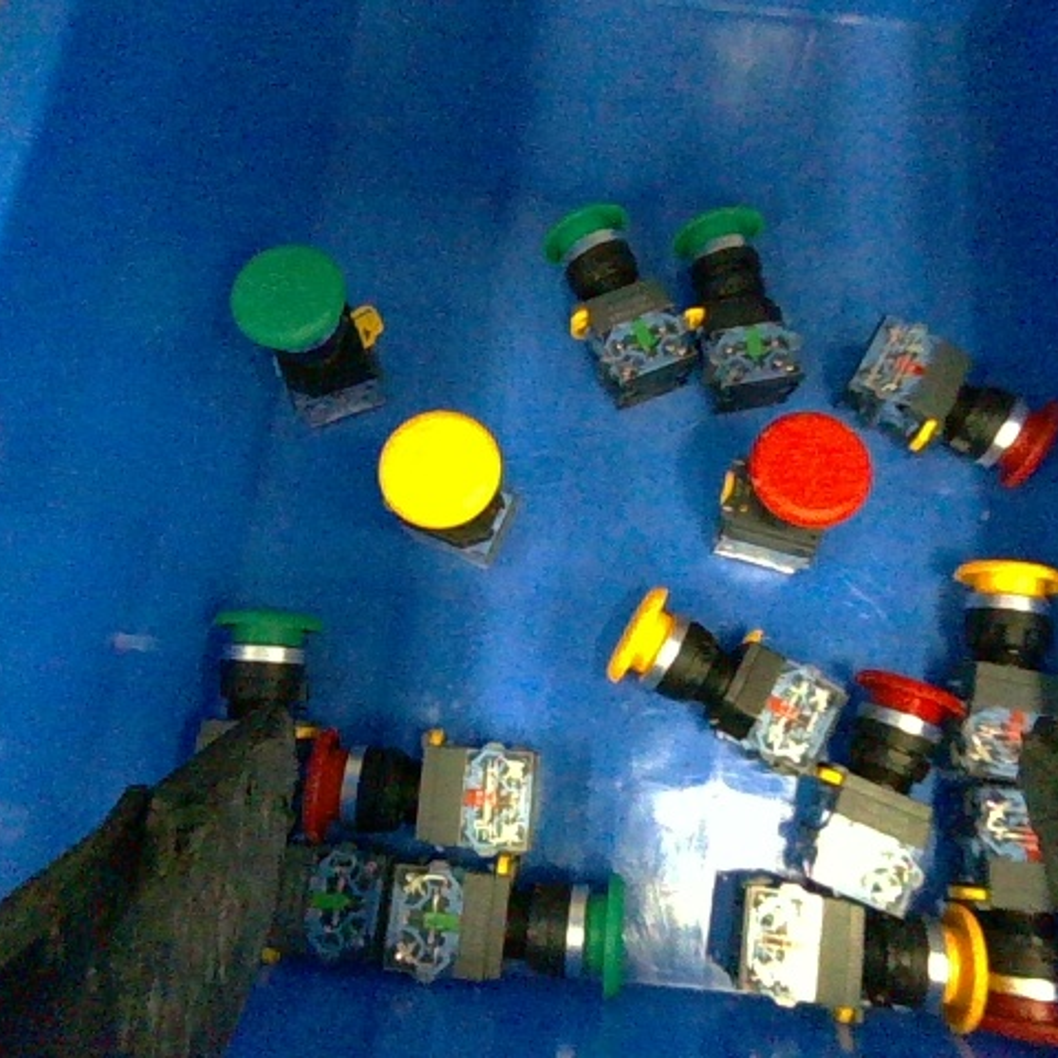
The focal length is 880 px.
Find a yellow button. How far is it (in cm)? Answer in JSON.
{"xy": [441, 468], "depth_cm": 27.2}
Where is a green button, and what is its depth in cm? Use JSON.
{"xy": [287, 298], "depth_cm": 28.5}
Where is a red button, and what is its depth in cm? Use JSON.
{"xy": [810, 468], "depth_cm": 27.5}
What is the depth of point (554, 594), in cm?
33.6
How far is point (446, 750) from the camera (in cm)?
29.5
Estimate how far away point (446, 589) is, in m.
0.336
